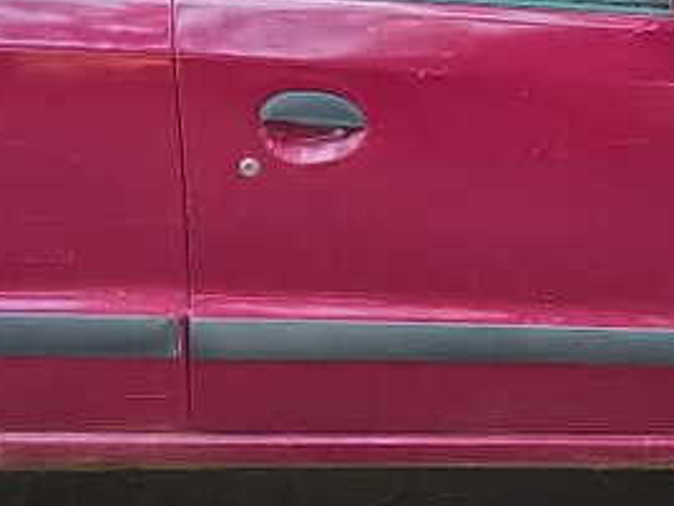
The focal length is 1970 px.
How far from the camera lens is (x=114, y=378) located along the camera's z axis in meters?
4.16

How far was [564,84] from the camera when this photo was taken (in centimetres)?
395

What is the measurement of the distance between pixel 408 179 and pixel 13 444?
1.04m

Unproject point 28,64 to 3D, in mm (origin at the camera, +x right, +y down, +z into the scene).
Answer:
(-627, -385, 4021)

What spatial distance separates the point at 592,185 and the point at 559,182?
0.22 ft

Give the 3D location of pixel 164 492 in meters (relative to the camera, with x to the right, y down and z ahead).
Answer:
(-0.43, 0.60, 5.01)

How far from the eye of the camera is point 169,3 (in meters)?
4.03

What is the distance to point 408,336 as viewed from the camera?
4071 millimetres

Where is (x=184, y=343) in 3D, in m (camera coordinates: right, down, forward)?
(-0.31, 0.19, 4.11)

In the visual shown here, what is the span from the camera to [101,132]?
4.02 metres

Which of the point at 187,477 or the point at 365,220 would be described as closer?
the point at 365,220

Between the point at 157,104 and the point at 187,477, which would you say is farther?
the point at 187,477

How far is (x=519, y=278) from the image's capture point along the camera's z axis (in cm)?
405

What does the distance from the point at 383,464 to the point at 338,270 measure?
1.46 ft

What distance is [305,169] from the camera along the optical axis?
4.01m

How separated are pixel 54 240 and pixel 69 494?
3.71 ft

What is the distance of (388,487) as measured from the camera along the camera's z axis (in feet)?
16.4

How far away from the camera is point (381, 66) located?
3.97m

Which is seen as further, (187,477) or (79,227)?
(187,477)

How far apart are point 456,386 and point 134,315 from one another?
68 centimetres

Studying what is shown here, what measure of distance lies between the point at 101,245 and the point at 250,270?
31 cm
